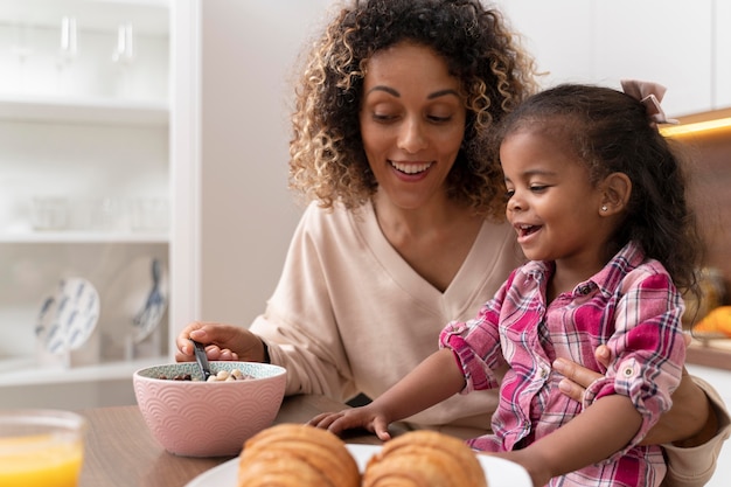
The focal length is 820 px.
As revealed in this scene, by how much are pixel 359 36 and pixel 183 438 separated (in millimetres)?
877

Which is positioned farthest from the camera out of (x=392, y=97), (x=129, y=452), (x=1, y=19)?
(x=1, y=19)

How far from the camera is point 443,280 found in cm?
163

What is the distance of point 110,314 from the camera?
319 cm

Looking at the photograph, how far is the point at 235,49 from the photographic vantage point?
3.21 m

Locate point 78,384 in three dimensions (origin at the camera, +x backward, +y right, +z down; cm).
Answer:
(-309, -108, 53)

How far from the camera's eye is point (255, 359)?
138 cm

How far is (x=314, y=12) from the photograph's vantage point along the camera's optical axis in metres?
3.39

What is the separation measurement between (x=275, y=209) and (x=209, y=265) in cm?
35

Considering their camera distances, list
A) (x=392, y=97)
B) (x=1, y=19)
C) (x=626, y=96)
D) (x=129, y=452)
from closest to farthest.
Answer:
(x=129, y=452) < (x=626, y=96) < (x=392, y=97) < (x=1, y=19)

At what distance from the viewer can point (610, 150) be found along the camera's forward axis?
112 cm

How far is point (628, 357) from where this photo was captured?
3.18 ft

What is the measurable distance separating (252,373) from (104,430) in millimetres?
215

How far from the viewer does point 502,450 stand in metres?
1.20

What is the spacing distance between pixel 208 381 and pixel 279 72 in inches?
97.9

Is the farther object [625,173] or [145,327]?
[145,327]

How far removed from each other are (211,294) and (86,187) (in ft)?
2.13

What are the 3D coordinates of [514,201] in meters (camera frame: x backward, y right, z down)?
(-1.14, 0.21, -0.06)

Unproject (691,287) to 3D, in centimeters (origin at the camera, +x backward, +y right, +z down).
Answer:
(-114, 45, 6)

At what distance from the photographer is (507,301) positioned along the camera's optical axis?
1247 mm

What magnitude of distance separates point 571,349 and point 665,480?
0.22 meters

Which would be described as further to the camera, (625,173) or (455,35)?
(455,35)

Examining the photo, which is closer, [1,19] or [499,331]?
[499,331]
